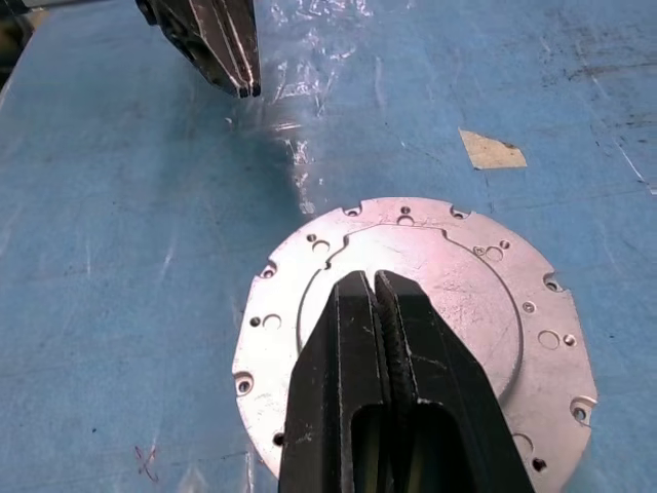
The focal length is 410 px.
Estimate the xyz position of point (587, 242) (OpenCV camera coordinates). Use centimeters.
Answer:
(10.6, -0.2, 16.1)

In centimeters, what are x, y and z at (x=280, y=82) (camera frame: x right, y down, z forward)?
(-2.5, -9.6, 23.5)

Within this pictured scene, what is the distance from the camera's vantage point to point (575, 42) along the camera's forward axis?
0.234 metres

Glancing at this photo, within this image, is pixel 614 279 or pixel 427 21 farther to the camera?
pixel 427 21

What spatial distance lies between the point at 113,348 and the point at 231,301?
4.7cm

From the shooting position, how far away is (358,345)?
6.8cm

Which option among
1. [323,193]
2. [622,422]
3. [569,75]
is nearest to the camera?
[622,422]

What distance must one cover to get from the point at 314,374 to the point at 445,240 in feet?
0.212

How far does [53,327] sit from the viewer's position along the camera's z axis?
159 mm

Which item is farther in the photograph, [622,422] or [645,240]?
[645,240]

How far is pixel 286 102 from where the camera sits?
225mm

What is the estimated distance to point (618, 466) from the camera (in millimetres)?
118

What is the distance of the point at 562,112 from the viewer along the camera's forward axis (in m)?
0.204

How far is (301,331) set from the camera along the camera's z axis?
0.342 ft

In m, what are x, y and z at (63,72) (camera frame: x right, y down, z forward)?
(-0.170, -0.114, 0.260)

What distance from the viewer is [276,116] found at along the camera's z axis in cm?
21.9

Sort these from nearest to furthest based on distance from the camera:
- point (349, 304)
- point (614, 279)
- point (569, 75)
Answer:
1. point (349, 304)
2. point (614, 279)
3. point (569, 75)

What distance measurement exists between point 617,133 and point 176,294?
216mm

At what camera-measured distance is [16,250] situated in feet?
0.598

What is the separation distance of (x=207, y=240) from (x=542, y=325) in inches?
5.17

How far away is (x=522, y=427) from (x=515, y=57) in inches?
8.66

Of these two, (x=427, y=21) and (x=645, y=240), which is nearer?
(x=645, y=240)
